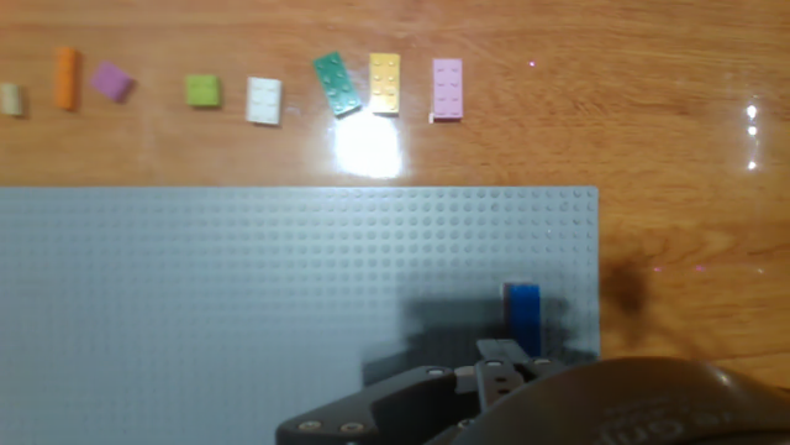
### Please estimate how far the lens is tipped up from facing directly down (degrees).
~2 degrees.

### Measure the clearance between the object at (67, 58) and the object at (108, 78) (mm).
~11 mm.

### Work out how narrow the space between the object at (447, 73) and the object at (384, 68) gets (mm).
~19 mm.

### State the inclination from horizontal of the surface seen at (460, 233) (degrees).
~0 degrees.

